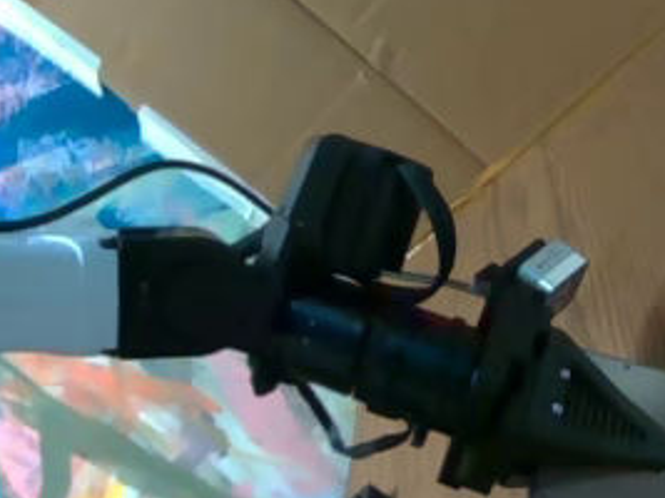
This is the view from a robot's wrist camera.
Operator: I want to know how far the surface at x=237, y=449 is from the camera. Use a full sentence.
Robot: The surface at x=237, y=449 has a depth from the camera of 44.8 in.
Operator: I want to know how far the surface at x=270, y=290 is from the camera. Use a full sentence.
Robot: The surface at x=270, y=290 has a depth from the camera of 15.2 in.
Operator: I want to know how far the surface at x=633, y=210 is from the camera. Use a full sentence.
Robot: The surface at x=633, y=210 has a depth from the camera of 22.9 in.
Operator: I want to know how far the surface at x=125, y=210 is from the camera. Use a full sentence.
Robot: The surface at x=125, y=210 has a depth from the camera of 38.2 in.
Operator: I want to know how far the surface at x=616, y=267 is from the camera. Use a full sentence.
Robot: The surface at x=616, y=267 has a depth from the camera of 21.8 in.
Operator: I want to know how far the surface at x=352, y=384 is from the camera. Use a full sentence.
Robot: The surface at x=352, y=384 has a depth from the camera of 15.6 in.
